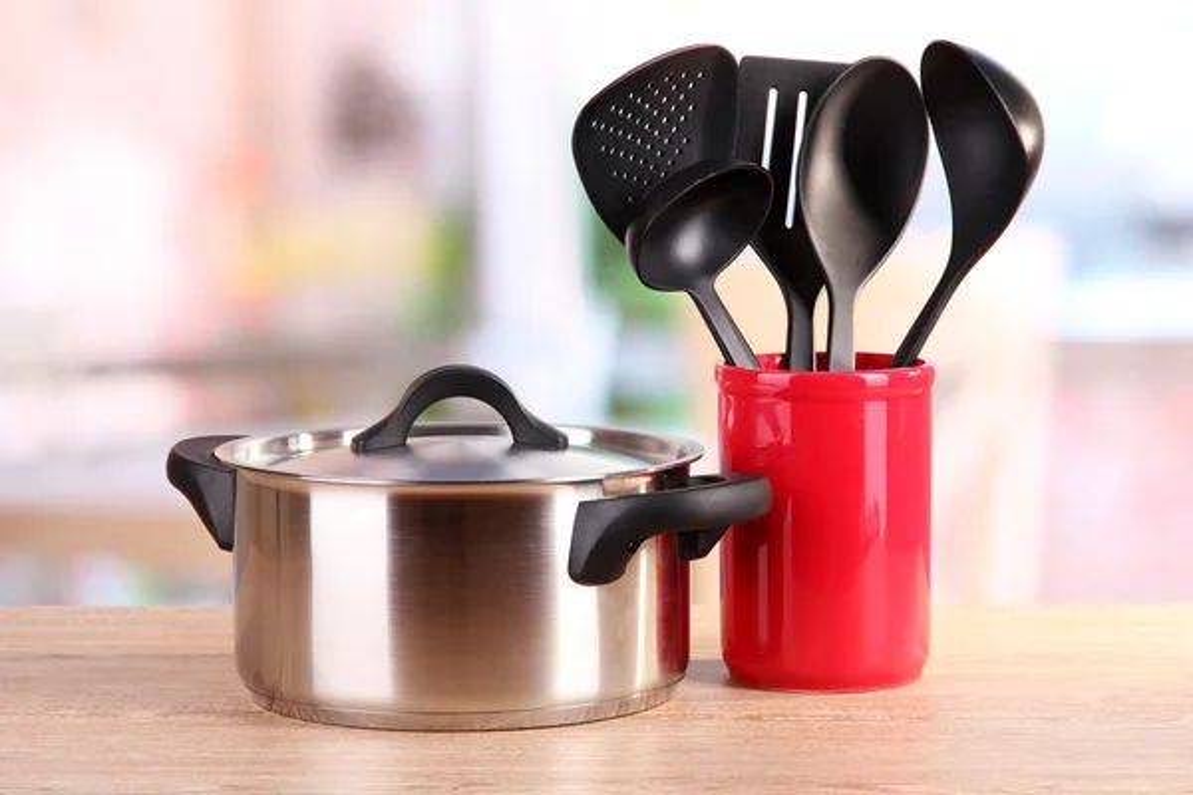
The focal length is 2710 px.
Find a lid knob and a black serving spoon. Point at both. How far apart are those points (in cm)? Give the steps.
Lid knob: pixel (458, 388), depth ≈ 129.8 cm
Black serving spoon: pixel (975, 163), depth ≈ 129.0 cm
Offset in the image plane ≈ 26.9 cm
Depth offset = 129.8 − 129.0 = 0.8 cm
Distance = √(offset in the image plane² + depth offset²) = √(26.9² + 0.8²) = 26.9 cm
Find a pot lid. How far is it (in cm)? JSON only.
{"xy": [462, 446], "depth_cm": 129.7}
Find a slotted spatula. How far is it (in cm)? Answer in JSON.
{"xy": [780, 152], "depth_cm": 134.1}
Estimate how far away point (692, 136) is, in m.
1.326
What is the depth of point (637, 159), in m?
1.328
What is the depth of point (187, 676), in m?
1.358
